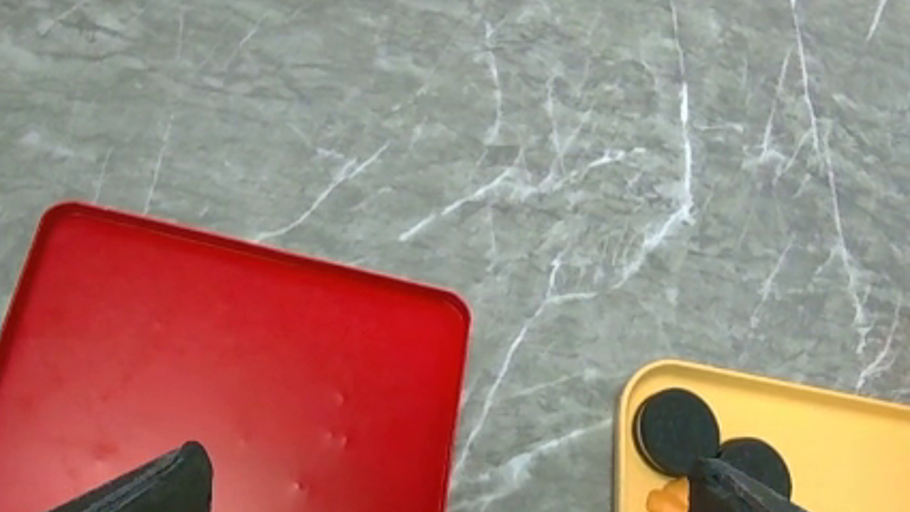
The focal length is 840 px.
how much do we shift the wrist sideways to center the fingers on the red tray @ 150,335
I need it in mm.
142 mm to the left
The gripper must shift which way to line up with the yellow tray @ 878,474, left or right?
right
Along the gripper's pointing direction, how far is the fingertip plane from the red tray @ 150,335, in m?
0.167 m
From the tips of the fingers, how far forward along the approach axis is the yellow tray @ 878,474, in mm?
178 mm
